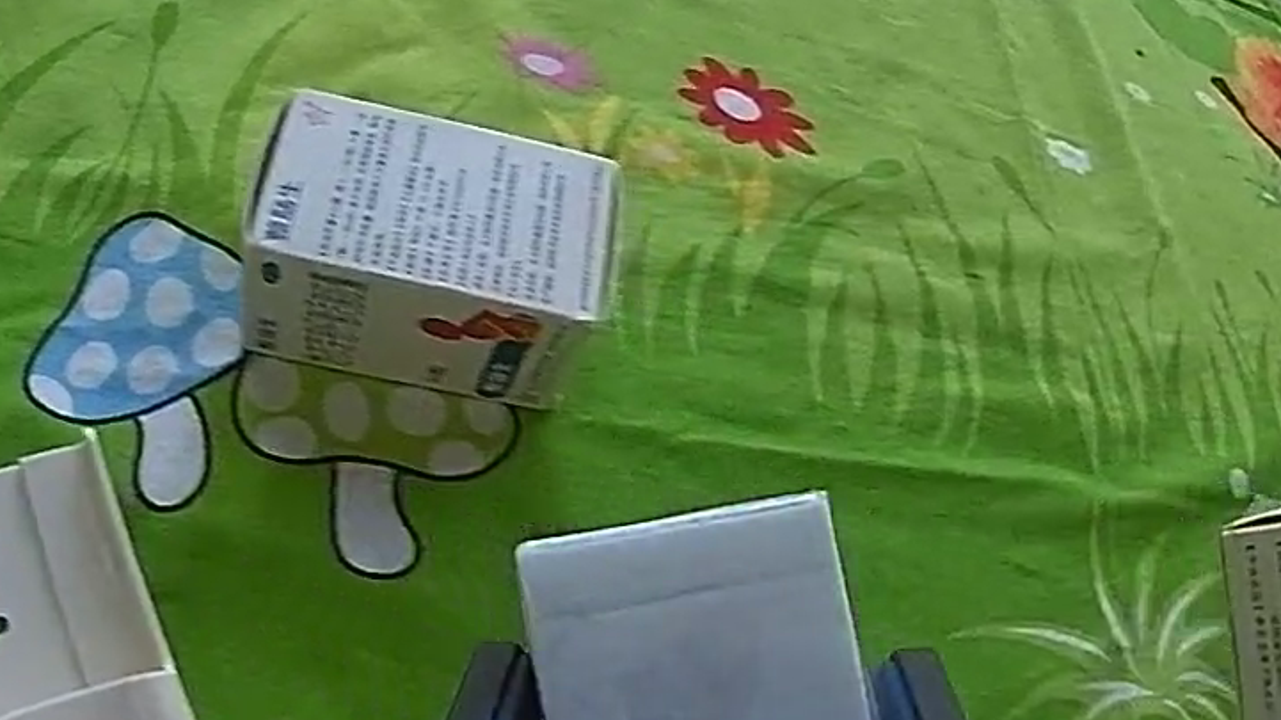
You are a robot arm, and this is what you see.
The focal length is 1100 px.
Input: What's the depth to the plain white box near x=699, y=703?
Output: 10.7 centimeters
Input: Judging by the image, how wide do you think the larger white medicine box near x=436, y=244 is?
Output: 6.8 centimeters
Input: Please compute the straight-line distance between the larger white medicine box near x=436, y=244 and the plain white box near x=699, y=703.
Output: 11.4 centimeters
